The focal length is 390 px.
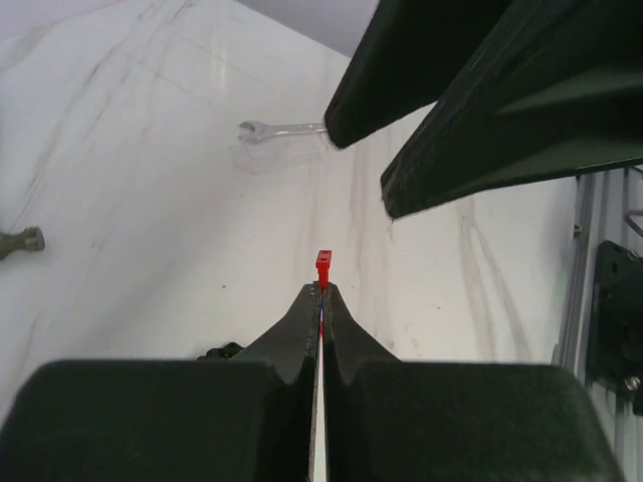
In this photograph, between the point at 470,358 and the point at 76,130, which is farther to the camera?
the point at 76,130

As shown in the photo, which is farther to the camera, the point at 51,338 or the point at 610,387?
the point at 610,387

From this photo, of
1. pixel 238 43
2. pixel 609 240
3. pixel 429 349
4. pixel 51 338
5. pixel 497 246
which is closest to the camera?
pixel 51 338

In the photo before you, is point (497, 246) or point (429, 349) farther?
point (497, 246)

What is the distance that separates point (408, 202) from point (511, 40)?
0.045m

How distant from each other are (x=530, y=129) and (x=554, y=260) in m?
0.404

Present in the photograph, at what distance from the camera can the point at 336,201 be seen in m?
0.428

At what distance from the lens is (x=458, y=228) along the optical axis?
1.455 feet

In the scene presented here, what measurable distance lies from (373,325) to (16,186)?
34.5 centimetres

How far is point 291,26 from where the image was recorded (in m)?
0.681

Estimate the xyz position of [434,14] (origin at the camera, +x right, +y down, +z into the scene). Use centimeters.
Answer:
(3.7, -7.4, 12.6)

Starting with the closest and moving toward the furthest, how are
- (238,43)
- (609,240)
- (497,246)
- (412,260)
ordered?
(412,260), (497,246), (609,240), (238,43)

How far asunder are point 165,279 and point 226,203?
0.102 m

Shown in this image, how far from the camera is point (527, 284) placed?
41.6 centimetres

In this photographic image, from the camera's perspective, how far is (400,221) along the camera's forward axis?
0.431 metres

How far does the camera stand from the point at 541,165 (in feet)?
0.365

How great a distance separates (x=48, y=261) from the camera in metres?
0.318

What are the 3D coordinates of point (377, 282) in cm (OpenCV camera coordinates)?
(5.3, 3.8, 37.5)

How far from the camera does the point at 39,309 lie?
295mm

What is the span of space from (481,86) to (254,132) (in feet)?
1.327

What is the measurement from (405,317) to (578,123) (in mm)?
270

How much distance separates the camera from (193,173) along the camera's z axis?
0.409 m

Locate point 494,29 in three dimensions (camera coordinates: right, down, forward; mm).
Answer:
(41, -50, 91)
